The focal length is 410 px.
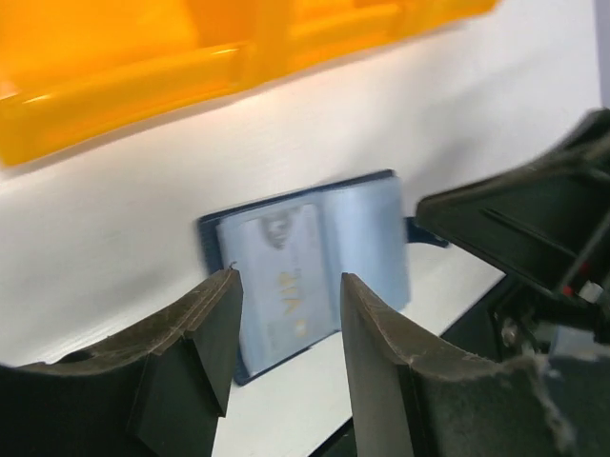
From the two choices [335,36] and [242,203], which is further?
[242,203]

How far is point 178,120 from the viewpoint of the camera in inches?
8.50

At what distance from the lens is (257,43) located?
0.185 meters

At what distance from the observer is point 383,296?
301 millimetres

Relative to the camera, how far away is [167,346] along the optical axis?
7.9 cm

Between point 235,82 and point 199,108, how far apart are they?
3.6 cm

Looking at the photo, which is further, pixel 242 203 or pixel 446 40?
pixel 446 40

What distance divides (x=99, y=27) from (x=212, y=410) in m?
0.177

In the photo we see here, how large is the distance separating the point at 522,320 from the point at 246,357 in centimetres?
32.9

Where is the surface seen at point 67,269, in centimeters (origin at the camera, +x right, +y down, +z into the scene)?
(-10.9, 1.9, 18.8)

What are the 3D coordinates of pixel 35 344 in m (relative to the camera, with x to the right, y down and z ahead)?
(-0.121, 0.052, 0.182)

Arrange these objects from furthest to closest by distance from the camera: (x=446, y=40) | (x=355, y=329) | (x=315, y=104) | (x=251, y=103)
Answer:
(x=446, y=40)
(x=315, y=104)
(x=251, y=103)
(x=355, y=329)

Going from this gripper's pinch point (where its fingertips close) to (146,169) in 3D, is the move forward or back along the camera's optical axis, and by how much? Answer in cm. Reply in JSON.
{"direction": "forward", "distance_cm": 5.8}

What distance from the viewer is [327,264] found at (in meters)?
0.272

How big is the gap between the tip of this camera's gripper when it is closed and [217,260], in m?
0.089

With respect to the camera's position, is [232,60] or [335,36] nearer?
[232,60]

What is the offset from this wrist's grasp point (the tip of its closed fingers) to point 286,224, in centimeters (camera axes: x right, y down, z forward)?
(-0.6, -2.1, 10.3)

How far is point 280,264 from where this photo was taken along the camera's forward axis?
0.250 metres

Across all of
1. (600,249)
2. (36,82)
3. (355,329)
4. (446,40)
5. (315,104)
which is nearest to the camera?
(355,329)

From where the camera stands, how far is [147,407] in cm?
6.4

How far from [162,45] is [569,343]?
53.2cm

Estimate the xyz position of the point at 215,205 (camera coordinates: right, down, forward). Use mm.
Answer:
(-50, -13, 231)

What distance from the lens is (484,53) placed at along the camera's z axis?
0.386m

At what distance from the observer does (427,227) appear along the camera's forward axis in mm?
228

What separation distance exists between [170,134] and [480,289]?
331 mm

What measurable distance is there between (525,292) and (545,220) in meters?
0.265

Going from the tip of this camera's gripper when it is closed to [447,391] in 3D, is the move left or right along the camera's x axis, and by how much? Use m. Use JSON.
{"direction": "right", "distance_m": 0.021}
